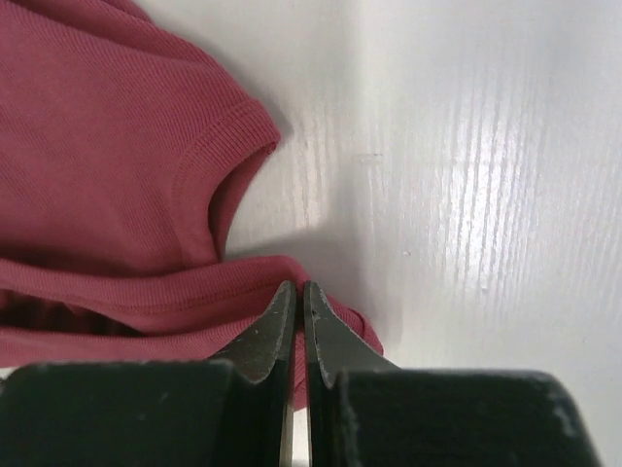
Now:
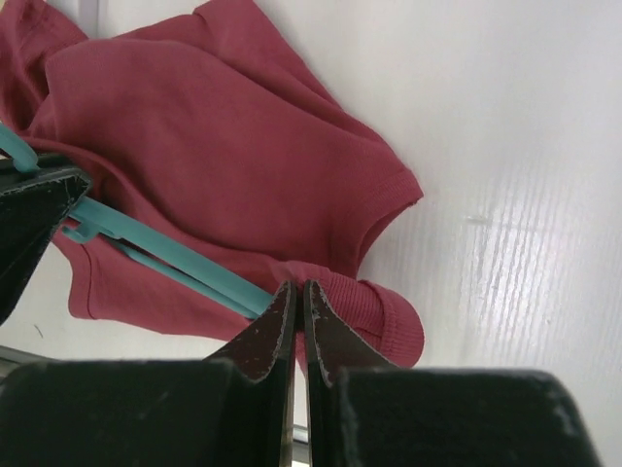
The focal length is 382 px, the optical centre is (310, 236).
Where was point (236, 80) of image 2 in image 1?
out of view
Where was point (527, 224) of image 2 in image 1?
[441, 156]
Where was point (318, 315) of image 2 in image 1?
on the gripper
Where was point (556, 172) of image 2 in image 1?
[475, 71]
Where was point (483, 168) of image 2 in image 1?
[369, 80]
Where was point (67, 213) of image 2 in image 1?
moved
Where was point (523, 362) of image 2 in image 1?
[456, 346]
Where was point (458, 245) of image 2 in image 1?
[350, 200]
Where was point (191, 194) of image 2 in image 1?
out of view
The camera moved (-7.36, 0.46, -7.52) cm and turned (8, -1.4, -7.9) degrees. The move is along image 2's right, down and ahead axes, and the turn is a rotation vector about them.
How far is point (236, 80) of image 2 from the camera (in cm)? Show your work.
In image 1: out of view, so can't triangulate
Depth by eye ≈ 24.5 cm
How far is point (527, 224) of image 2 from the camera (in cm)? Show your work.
In image 1: (441, 156)
Lens distortion: small
Without the rotation = (441, 156) rotated by (-8, 1.4, 7.9) degrees = (455, 229)
Shift in x = 455 − 527 = -72 px
Pixels from centre = 455 − 310 = 145 px
Depth = (focal length × move right − pixels from centre × move ahead) ÷ shift = (382 × (-7.36) − 145 × (-7.52)) ÷ (-72) = (-2811.52 − (-1090.4)) ÷ (-72) = -1721.12 ÷ (-72) = 23.9 cm
